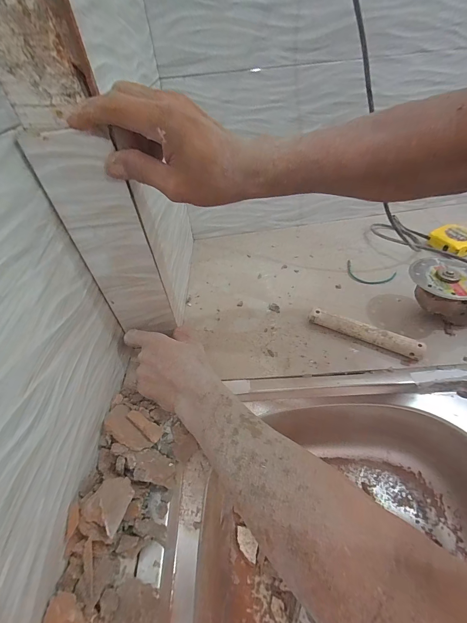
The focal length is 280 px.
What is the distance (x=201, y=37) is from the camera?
44.4 cm

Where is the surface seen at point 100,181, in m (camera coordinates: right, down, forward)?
(-0.127, -0.124, 0.269)

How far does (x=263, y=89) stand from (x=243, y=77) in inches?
1.61

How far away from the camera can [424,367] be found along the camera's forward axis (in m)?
0.391

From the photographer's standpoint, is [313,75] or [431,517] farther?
[313,75]

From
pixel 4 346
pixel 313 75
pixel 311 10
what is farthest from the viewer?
pixel 313 75

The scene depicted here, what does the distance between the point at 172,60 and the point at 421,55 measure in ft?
1.439

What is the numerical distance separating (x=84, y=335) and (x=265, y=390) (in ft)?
0.776

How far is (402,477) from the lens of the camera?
0.411 metres

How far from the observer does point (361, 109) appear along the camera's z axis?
542mm

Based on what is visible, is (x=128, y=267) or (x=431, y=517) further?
(x=431, y=517)

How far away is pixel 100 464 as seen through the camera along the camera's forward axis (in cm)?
31.8

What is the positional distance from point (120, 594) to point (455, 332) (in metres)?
0.517

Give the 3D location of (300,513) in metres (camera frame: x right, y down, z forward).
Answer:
(0.043, 0.130, 0.182)

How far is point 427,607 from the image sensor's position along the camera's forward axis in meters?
0.136

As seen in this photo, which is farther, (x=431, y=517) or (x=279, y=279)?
(x=279, y=279)

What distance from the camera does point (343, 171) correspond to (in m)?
0.251

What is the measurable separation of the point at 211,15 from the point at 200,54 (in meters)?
0.048

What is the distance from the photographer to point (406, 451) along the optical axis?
0.401 m

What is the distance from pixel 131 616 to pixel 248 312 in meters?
0.376

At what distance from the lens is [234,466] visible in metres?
0.231

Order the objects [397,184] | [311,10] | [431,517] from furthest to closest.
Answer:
[311,10], [431,517], [397,184]

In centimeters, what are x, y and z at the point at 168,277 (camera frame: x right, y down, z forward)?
(-9.4, -4.9, 40.9)
